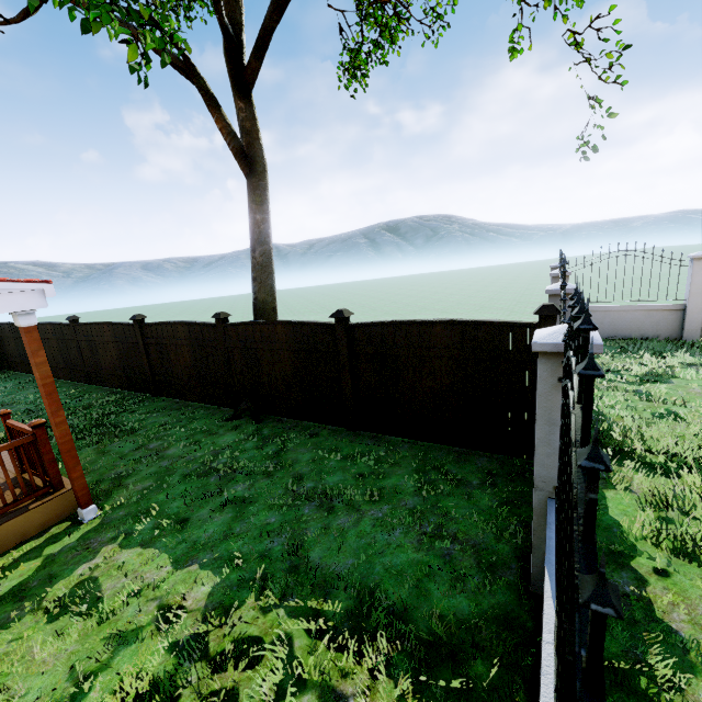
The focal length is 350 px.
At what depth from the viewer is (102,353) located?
10.5 m

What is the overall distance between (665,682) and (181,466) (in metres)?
6.06

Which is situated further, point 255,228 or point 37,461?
point 255,228

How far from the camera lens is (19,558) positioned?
164 inches

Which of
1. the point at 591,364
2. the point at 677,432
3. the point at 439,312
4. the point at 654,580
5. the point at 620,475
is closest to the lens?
the point at 591,364

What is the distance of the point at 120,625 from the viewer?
3.23 meters

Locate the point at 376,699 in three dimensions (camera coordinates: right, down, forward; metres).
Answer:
(0.18, 2.48, 2.50)

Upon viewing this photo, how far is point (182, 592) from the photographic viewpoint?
338 cm

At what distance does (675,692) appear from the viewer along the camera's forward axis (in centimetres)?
228

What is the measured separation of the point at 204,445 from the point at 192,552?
2.71 meters

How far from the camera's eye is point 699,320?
9.55 m

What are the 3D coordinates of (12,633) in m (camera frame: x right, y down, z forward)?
(-3.14, 2.62, 3.26)

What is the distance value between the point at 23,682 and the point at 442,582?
358 centimetres

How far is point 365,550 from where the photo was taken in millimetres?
3799

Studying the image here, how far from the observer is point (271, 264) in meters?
7.45

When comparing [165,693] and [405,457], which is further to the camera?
[405,457]

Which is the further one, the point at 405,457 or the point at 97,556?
the point at 405,457

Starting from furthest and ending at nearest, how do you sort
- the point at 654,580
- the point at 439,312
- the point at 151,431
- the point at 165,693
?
1. the point at 439,312
2. the point at 151,431
3. the point at 654,580
4. the point at 165,693

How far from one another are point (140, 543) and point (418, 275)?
58581 mm

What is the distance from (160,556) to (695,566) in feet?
17.8

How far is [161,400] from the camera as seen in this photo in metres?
9.20

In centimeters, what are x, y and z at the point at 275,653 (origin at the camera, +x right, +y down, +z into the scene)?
(-61, 247, 287)

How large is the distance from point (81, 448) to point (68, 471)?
2.76m
